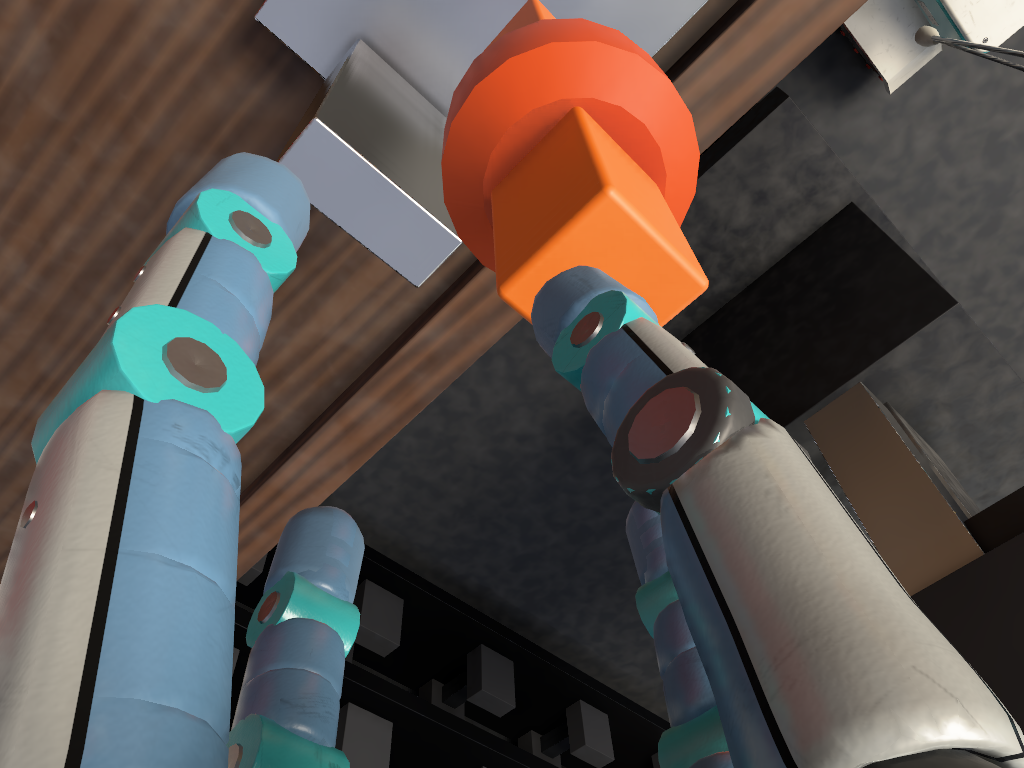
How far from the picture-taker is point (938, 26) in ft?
4.221

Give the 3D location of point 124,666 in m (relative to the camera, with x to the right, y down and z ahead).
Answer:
(-0.024, 0.017, 0.048)

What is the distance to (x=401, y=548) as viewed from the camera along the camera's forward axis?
214.2cm

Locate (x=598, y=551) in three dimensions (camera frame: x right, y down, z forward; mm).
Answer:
(239, 463, 2182)

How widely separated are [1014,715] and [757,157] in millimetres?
1010

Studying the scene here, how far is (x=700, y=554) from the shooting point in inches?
2.51

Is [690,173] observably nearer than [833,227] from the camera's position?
Yes

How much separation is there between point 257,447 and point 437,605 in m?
1.332

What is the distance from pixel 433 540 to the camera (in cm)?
213.0

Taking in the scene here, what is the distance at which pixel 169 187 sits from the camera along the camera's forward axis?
2.142 feet

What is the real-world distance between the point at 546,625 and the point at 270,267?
93.69 inches

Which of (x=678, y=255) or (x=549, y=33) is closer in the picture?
(x=678, y=255)

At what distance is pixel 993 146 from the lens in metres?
1.573

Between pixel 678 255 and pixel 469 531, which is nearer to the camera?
pixel 678 255

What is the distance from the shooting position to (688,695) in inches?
4.48

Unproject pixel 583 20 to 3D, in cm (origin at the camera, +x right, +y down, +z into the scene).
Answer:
(2.0, -9.9, 21.6)

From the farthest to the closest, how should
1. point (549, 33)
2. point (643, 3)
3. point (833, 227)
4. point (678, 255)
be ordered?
point (833, 227) → point (643, 3) → point (549, 33) → point (678, 255)

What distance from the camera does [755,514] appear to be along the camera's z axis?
0.206ft

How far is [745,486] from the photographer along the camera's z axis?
0.065 metres

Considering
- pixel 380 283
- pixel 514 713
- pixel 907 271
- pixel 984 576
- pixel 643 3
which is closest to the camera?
pixel 643 3

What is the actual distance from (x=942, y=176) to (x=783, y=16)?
4.091 ft

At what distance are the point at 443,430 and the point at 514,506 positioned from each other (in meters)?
0.311

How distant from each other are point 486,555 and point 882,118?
55.78 inches
